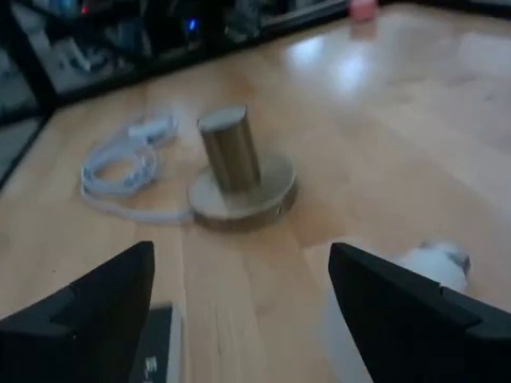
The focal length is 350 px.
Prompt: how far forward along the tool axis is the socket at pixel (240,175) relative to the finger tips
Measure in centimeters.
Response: 17.0 centimeters

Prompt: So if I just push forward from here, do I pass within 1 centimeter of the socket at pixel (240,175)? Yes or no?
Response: no

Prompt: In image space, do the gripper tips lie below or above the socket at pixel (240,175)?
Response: below

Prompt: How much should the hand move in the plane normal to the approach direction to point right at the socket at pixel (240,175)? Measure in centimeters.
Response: 1.3 centimeters to the right and 2.8 centimeters down

